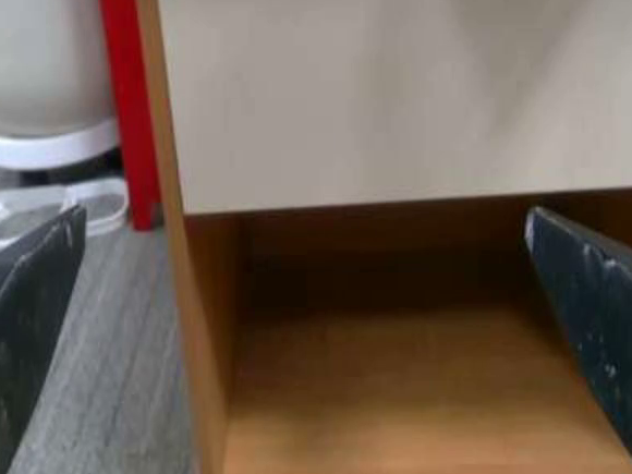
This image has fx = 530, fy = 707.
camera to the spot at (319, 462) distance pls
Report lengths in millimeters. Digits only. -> 465
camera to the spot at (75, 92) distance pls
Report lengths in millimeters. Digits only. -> 887
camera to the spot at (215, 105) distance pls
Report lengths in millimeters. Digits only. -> 301
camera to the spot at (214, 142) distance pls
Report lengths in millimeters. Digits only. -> 310
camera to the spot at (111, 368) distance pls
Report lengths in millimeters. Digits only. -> 648
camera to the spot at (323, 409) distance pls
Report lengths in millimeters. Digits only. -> 508
